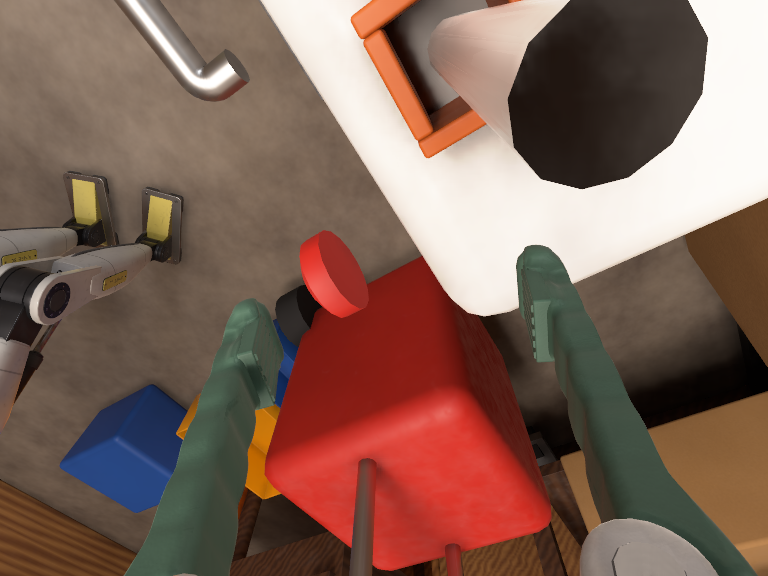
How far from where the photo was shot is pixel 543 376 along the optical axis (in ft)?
4.92

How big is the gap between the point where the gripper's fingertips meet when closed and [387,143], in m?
0.12

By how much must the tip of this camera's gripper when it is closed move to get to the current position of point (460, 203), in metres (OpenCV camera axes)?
(0.045, -0.063, 0.086)

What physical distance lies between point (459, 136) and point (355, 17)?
6.8 centimetres

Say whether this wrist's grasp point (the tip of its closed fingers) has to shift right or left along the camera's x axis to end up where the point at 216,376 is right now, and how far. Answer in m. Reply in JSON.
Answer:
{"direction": "left", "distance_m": 0.060}

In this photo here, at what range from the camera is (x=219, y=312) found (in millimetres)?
1372

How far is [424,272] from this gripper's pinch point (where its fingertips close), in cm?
89.2

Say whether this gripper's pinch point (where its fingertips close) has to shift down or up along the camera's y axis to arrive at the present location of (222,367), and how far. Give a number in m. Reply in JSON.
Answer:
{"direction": "down", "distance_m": 0.019}

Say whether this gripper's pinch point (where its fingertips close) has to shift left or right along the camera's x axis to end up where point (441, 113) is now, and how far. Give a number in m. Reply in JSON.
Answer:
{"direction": "right", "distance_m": 0.027}

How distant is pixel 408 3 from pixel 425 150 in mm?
60

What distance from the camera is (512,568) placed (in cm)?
155.6

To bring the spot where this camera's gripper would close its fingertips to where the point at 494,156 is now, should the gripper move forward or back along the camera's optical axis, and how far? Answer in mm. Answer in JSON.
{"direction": "forward", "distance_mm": 69}

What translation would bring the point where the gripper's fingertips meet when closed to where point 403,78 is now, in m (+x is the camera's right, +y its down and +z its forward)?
(0.005, -0.103, 0.008)

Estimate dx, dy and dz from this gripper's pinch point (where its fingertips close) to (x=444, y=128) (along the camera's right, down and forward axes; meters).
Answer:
(0.025, -0.085, 0.019)

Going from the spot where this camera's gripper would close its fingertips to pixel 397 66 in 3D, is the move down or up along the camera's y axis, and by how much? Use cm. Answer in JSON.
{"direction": "up", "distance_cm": 10.7}

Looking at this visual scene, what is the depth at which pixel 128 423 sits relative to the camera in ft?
4.58

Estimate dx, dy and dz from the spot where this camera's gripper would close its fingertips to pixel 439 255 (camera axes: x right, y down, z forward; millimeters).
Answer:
(36, -32, 116)

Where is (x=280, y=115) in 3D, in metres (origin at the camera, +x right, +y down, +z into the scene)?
(-0.263, -0.438, 1.034)

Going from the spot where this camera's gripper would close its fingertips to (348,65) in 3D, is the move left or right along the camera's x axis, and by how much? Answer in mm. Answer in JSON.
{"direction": "left", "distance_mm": 24}
